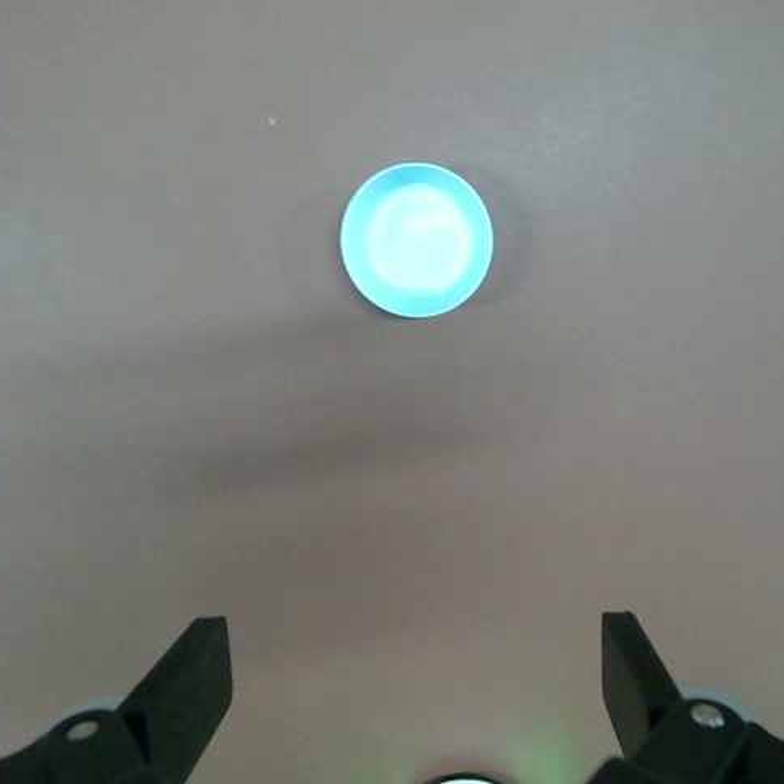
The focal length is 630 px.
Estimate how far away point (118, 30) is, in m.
0.495
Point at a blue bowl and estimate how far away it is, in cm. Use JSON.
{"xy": [415, 224], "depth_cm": 53.0}
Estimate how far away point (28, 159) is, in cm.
52.0
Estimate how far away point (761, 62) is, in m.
0.502
